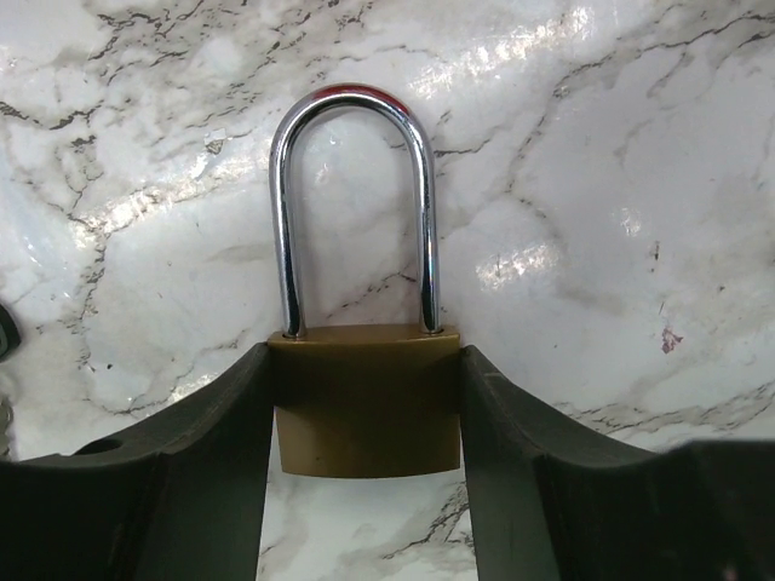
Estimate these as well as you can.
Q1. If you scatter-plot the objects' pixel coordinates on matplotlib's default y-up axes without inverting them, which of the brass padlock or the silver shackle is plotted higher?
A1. The brass padlock

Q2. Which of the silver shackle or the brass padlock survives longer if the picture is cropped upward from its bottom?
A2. The silver shackle

